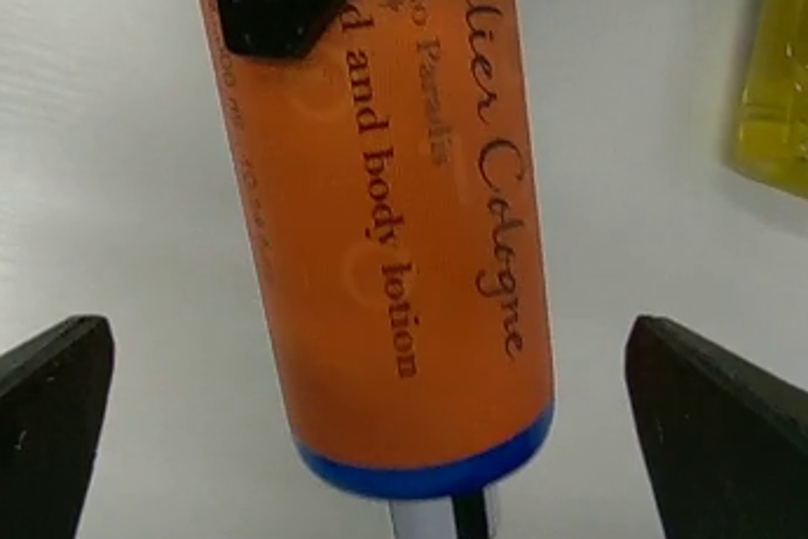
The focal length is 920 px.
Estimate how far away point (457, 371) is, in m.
0.159
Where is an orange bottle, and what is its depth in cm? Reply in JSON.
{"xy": [382, 148], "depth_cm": 14.7}
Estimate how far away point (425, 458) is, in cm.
16.3
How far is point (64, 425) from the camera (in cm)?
13.0
